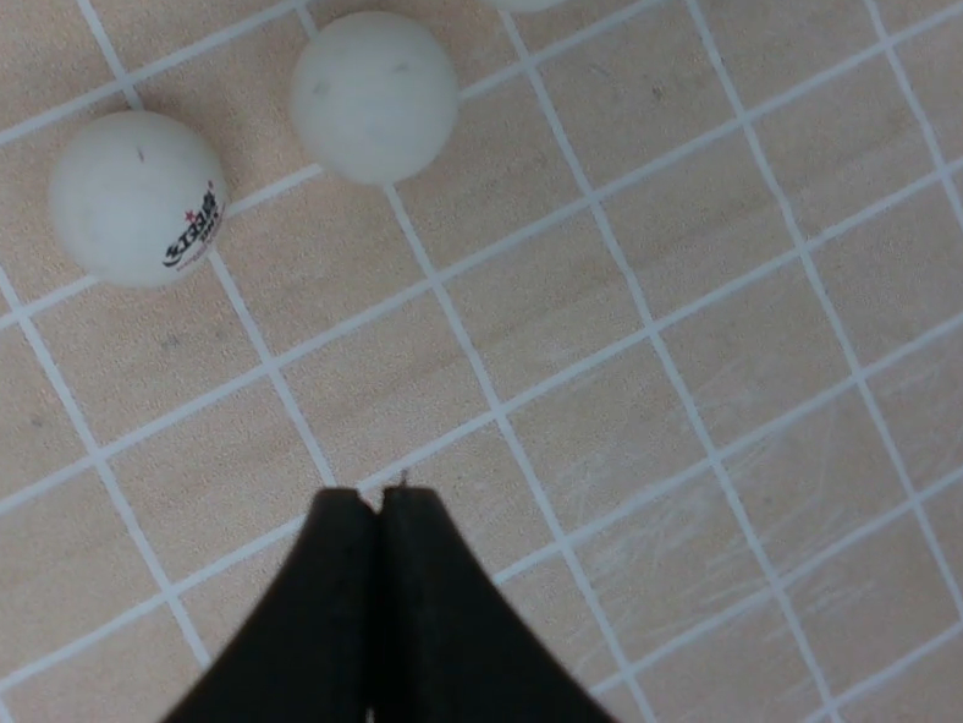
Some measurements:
Q: gripper aperture needed for the table tennis ball at (136, 192)?
A: Approximately 3.7 cm
Q: Say the depth of the table tennis ball at (136, 192).
A: Approximately 23.4 cm
